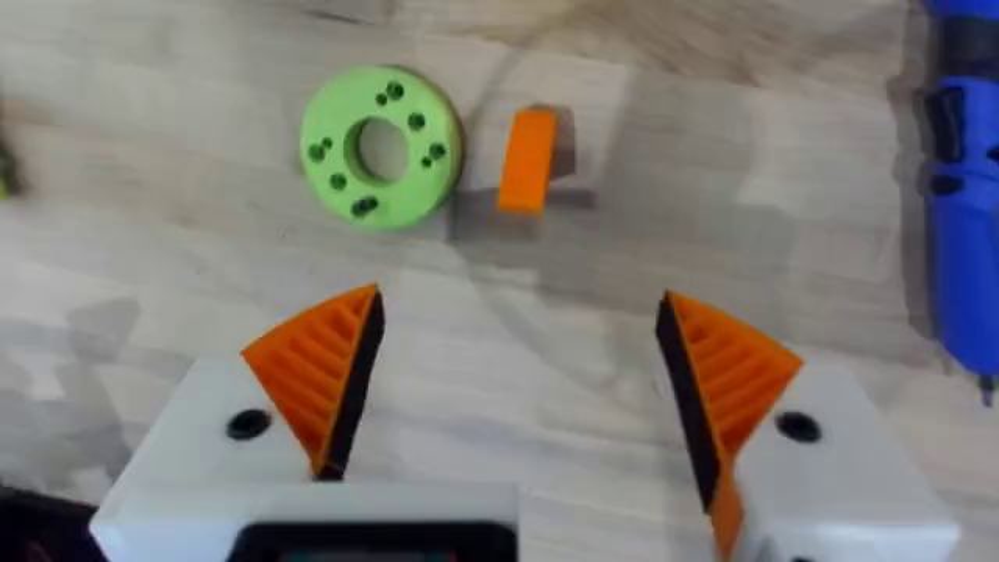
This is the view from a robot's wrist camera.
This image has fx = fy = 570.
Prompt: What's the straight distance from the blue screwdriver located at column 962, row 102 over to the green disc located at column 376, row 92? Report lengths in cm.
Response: 28.5

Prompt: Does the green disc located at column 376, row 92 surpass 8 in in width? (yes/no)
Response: No.

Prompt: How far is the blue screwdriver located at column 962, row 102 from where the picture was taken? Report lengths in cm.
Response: 26.6

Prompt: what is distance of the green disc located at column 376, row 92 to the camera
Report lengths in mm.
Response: 306

